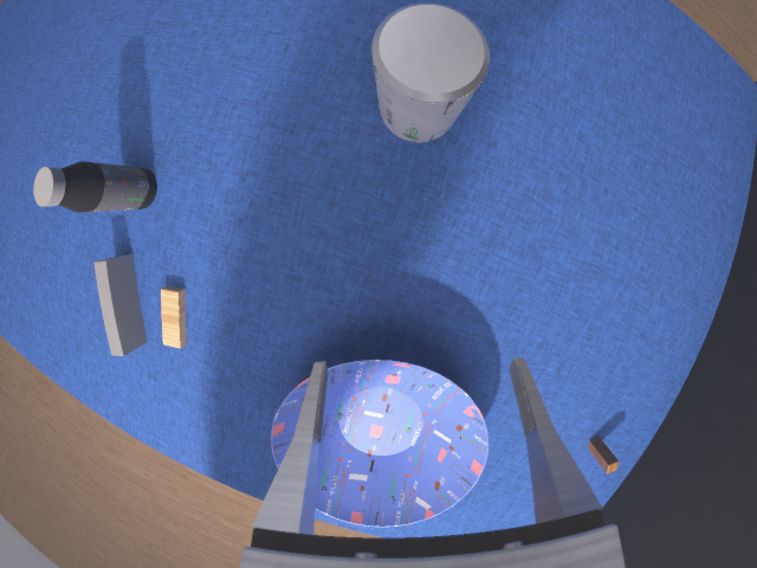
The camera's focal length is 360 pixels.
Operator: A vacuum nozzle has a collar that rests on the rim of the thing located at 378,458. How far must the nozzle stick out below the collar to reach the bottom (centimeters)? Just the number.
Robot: 5.6
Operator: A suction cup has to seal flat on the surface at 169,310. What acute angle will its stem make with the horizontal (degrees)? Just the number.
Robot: 90
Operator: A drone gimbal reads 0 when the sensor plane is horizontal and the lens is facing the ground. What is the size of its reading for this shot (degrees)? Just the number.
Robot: 12
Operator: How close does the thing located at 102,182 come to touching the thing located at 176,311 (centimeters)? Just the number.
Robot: 8.4
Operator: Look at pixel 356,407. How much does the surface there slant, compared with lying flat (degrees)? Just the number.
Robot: 0
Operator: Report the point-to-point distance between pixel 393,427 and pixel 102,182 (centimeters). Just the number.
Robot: 34.9
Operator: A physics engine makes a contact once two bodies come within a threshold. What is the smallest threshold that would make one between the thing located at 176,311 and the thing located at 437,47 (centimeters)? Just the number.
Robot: 24.6
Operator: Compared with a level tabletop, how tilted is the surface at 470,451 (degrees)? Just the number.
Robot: 50
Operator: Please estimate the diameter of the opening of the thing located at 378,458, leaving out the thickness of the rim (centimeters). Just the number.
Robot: 18.7
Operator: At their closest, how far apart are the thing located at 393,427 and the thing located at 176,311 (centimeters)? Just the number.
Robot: 13.1
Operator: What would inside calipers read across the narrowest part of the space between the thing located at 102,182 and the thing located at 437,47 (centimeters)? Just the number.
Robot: 23.0
